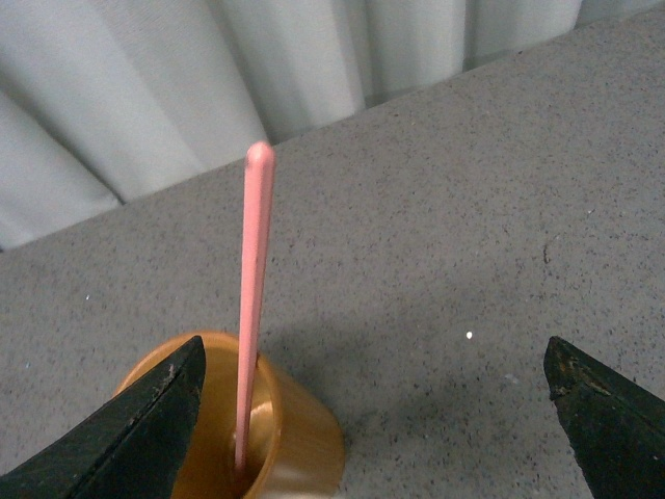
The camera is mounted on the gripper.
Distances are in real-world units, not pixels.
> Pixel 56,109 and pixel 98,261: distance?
Approximately 13.9 centimeters.
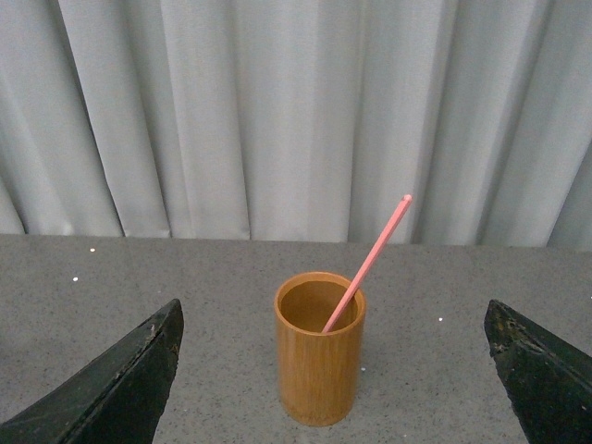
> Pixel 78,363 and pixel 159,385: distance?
Approximately 41.8 centimeters.
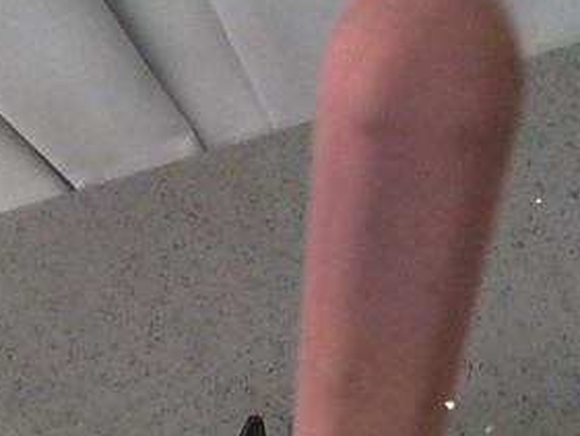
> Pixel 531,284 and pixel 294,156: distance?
Approximately 13.8 centimeters.
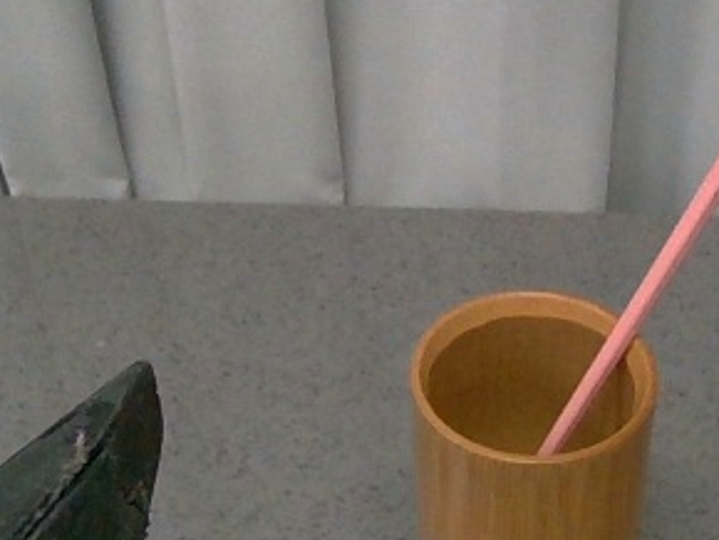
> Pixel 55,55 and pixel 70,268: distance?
Approximately 12.7 centimeters.
